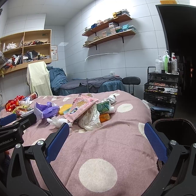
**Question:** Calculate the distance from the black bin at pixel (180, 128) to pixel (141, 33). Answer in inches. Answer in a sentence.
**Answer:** The direct distance between the black bin at pixel (180, 128) and pixel (141, 33) works out to 56.7 in.

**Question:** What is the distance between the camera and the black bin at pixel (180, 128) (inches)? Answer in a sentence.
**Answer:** From the lens, the black bin at pixel (180, 128) is about 11.4 in away.

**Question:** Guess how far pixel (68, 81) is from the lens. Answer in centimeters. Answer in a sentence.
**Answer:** Relative to the camera, pixel (68, 81) sits at a depth of 241.6 cm.

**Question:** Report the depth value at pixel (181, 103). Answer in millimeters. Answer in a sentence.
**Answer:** The camera is separated from pixel (181, 103) by 1657 mm.

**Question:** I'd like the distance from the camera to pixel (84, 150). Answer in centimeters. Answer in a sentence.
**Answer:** From where the picture was taken, pixel (84, 150) is about 17.2 cm away.

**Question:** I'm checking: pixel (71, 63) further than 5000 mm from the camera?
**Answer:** no

